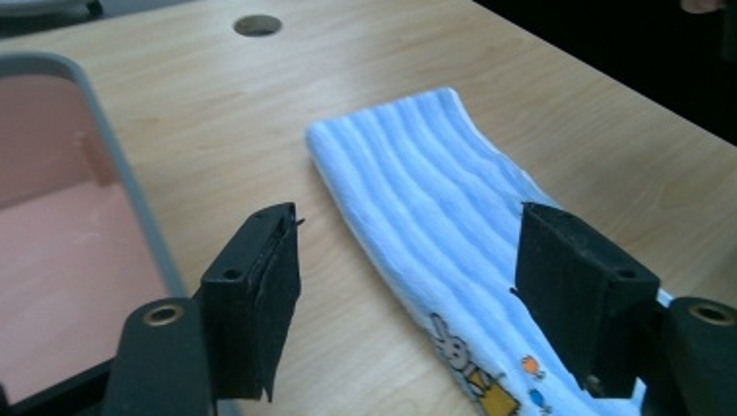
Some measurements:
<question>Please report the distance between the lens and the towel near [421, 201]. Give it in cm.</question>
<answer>It's 26.6 cm away.</answer>
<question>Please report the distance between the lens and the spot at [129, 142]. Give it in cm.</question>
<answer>It's 30.9 cm away.</answer>
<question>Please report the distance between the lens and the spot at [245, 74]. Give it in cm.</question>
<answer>It's 37.5 cm away.</answer>
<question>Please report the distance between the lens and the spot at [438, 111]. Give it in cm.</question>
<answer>It's 31.9 cm away.</answer>
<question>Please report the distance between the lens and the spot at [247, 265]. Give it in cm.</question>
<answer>It's 7.3 cm away.</answer>
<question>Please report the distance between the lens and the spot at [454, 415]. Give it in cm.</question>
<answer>It's 19.8 cm away.</answer>
